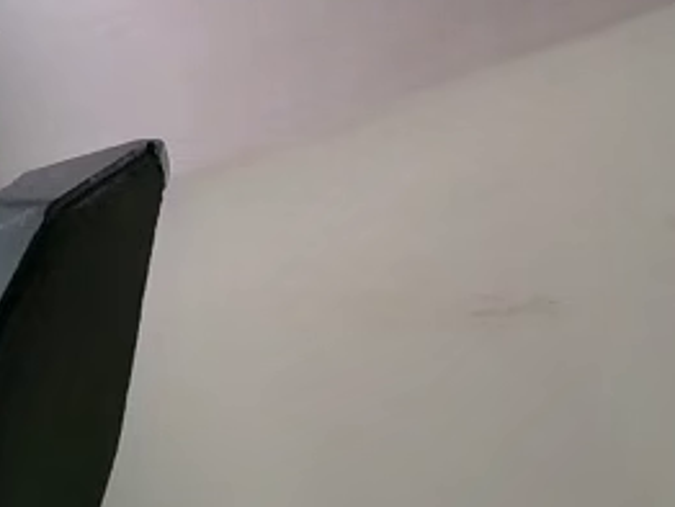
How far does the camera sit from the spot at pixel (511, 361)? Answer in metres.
I'd estimate 0.248 m.

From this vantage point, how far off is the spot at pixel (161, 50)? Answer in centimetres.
I'd estimate 34.6 cm.

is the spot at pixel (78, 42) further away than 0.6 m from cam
nope

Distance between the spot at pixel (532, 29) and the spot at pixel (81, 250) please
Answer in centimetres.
Just about 25.4 cm.

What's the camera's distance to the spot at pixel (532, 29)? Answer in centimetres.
Its depth is about 31.4 cm.

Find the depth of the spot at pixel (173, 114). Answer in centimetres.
Around 32.6 cm.

